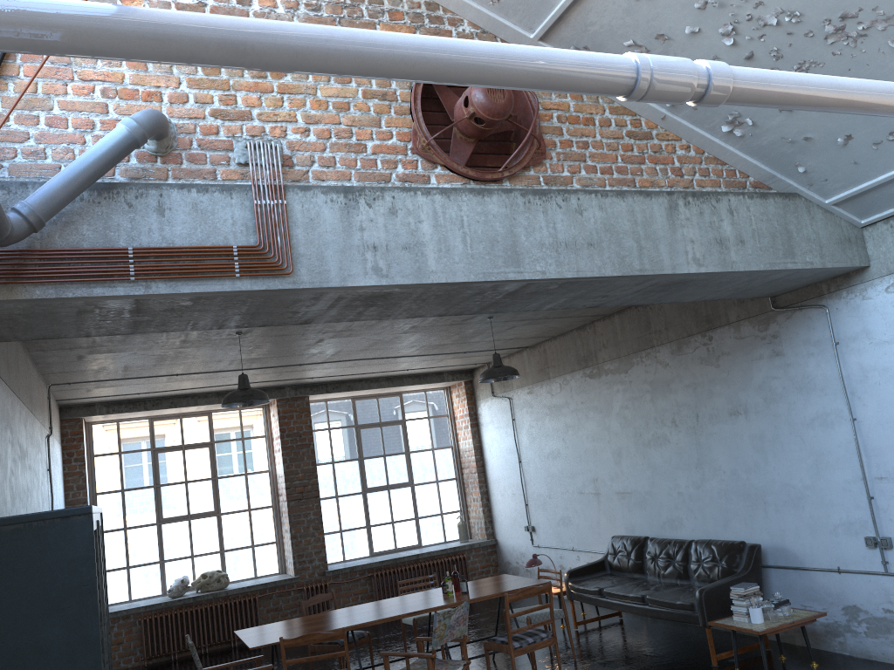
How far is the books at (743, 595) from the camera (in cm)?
725.2
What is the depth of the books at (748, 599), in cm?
725.0
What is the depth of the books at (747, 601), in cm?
725.2
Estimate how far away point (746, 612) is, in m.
7.205
